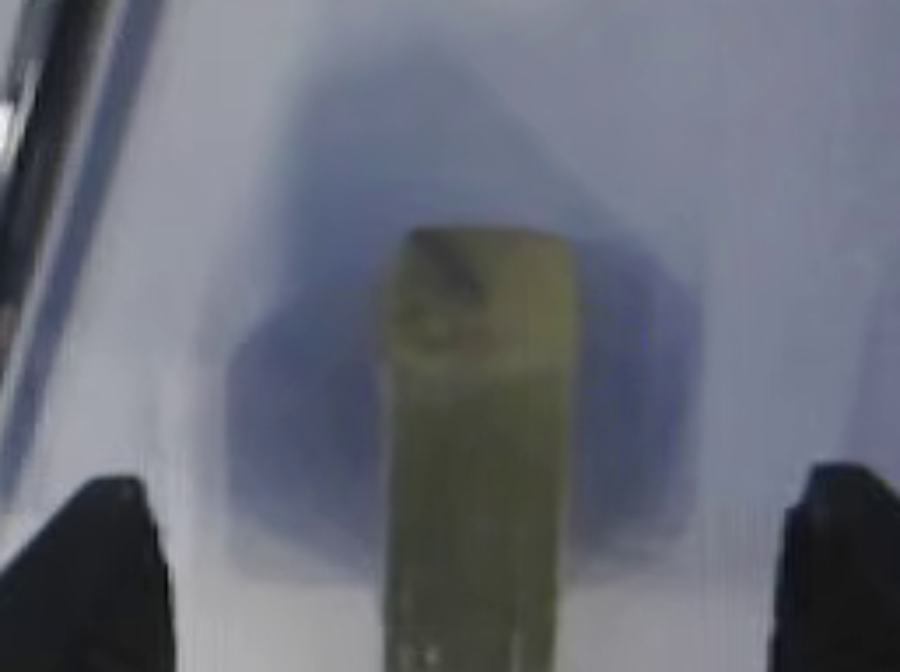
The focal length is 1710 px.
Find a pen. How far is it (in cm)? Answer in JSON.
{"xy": [71, 19], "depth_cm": 11.7}
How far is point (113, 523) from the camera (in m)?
0.107
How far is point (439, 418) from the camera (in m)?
0.107
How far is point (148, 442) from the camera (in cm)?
13.1
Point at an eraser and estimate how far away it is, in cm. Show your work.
Pixel: (474, 502)
Opposite edges: (386, 509), (564, 516)
Size in pixels = √((564 − 386)² + (516 − 509)²) = 178 px
Real size ≈ 1.1 cm
Distance = focal length × real size / size in pixels = 1710 × 1.1 / 178 = 10.6 cm
